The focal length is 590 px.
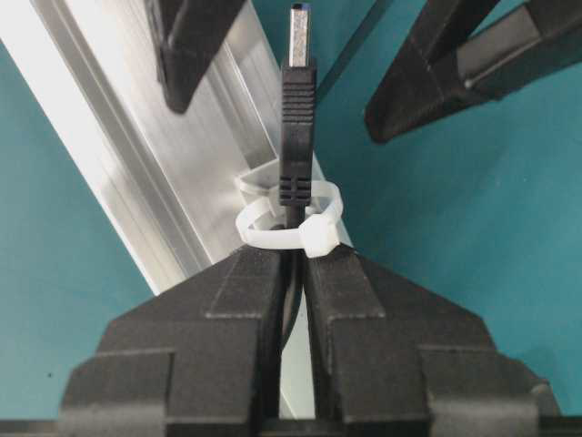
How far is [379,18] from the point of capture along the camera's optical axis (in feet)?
0.63

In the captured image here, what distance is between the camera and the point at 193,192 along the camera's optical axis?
0.540ft

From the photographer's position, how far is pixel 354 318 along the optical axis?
0.09 meters

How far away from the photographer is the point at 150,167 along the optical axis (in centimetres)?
16.0

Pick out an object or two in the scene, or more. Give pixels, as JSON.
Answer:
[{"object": "USB cable", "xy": [298, 137]}]

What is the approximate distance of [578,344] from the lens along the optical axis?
0.26m

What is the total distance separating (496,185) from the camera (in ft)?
0.74

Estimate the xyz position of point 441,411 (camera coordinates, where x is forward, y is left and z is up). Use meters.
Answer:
(0.068, -0.018, -0.021)

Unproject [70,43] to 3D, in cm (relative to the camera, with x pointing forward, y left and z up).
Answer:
(14.8, 5.4, 4.6)

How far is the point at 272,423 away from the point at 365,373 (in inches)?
0.51

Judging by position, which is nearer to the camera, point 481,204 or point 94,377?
point 94,377

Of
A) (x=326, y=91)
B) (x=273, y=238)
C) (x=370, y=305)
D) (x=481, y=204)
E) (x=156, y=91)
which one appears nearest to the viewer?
(x=370, y=305)

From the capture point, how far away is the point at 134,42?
151 mm

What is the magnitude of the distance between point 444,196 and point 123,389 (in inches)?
6.82

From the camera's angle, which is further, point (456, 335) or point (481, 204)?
point (481, 204)

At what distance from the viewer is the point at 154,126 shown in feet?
0.52

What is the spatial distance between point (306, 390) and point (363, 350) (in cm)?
11.8
